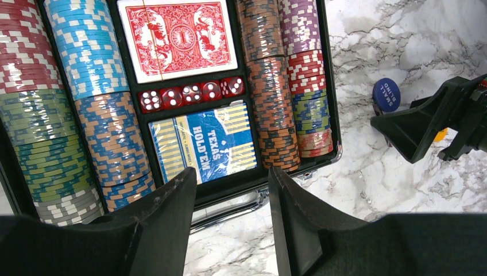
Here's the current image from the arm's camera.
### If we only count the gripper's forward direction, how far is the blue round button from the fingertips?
18.9 centimetres

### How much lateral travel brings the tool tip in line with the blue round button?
Right 20.1 centimetres

